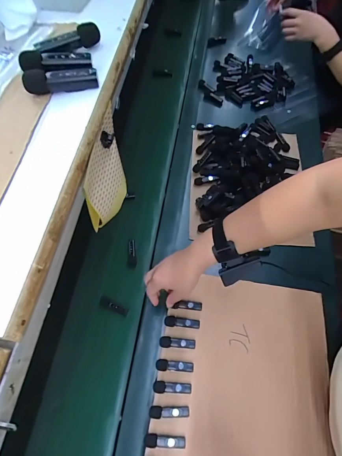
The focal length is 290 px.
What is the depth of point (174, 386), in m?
0.496
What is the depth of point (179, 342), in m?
0.530
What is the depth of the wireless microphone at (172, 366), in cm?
51.4
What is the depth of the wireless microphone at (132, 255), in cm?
67.8
